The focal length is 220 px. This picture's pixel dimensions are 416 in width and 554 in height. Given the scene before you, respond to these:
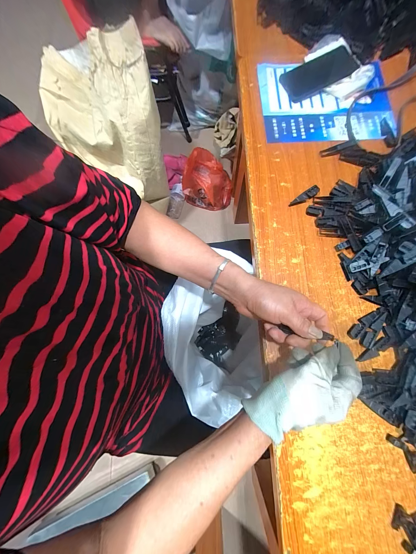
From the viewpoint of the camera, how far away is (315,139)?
455 mm

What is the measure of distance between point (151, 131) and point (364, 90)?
54.4cm

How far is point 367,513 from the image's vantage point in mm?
295

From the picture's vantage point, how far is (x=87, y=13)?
0.763 metres

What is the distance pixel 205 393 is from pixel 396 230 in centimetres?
45.7

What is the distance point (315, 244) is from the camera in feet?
1.296

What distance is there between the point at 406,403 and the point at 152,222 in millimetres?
458

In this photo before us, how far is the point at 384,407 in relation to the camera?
1.041ft

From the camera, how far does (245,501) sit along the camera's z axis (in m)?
0.760

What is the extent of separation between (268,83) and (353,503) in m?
0.775

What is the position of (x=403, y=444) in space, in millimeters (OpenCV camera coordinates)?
(296, 254, 310)

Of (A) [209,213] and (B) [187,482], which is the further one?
(A) [209,213]

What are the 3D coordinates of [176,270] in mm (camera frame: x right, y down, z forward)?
(-46, -9, 330)

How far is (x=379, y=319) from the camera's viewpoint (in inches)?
13.52

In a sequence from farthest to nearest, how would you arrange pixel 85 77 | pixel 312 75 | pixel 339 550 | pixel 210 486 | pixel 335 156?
1. pixel 85 77
2. pixel 312 75
3. pixel 335 156
4. pixel 339 550
5. pixel 210 486

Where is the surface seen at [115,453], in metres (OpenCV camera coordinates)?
(-0.172, 0.330, 0.409)

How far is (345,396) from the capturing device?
23.4 centimetres

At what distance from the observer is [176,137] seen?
1156mm

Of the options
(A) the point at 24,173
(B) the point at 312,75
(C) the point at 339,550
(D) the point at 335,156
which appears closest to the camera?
(A) the point at 24,173

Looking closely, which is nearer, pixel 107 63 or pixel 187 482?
pixel 187 482

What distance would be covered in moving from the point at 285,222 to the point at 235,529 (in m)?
1.107

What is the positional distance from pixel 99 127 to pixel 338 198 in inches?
26.33

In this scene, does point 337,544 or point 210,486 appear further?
point 337,544
